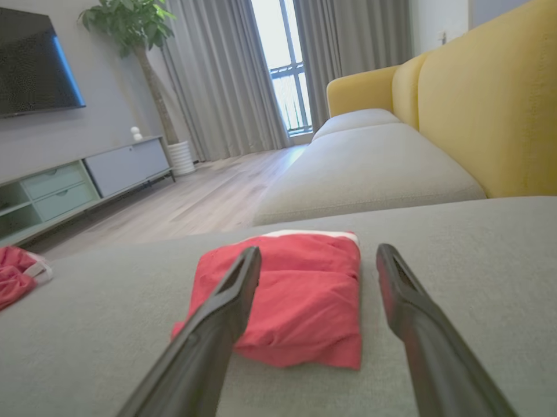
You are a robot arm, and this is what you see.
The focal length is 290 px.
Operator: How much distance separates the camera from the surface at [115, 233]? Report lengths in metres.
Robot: 2.057 metres
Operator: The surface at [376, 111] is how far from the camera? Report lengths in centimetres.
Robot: 225.2 centimetres
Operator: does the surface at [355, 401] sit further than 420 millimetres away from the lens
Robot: no
